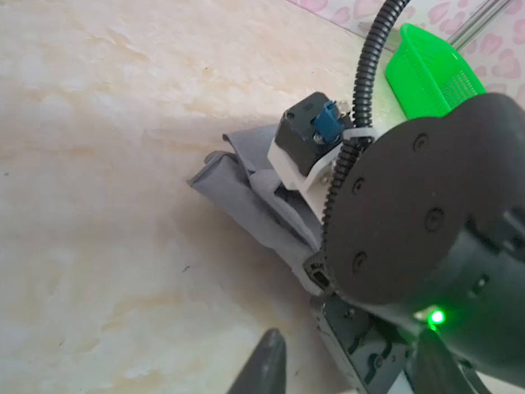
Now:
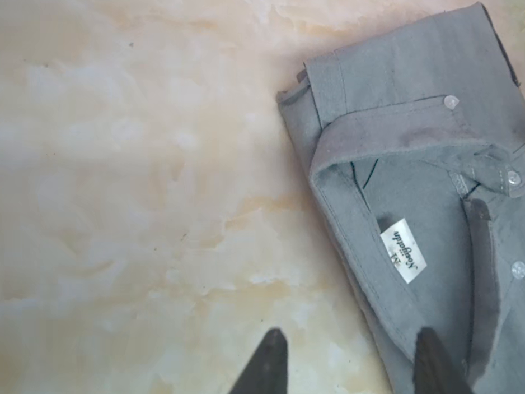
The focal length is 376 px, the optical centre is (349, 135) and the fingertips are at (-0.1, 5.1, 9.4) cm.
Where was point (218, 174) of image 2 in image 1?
[94, 283]
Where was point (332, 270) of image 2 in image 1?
[206, 352]
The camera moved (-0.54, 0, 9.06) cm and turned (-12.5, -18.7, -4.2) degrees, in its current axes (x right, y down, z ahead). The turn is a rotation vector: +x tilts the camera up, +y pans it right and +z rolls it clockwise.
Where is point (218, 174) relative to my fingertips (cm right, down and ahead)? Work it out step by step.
In image 1: (94, 283)
Lens distortion: small
Corrected for the turn = (94, 283) rotated by (12.5, 18.7, 4.2) degrees = (248, 169)
Shift in x = 248 - 218 = 30 px
Pixels from centre = 248 - 349 = -101 px
Depth = (focal length × move right - pixels from centre × move ahead) / shift = (376 × (-0.54) - (-101) × 9.06) / 30 = (-203.04 - (-915.06)) / 30 = 712.02 / 30 = 23.7 cm
Right of the camera ≈ -8.2 cm
Down from the camera ≈ 2.3 cm
Offset = (right, down, depth) - fingertips = (-8.2, 2.3, 23.7) - (-0.1, 5.1, 9.4) = (-8.1, -2.8, 14.3) cm
Between the fingers? no
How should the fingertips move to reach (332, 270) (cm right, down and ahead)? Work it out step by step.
In image 1: (206, 352)
Lens distortion: small, but non-square pixels can throw off triangulation
Depth ≈ 25.1 cm
Right of the camera ≈ -1.1 cm
Down from the camera ≈ 8.4 cm
Offset = (right, down, depth) - fingertips = (-1.1, 8.4, 25.1) - (-0.1, 5.1, 9.4) = (-1.0, 3.3, 15.7) cm
Between the fingers? no
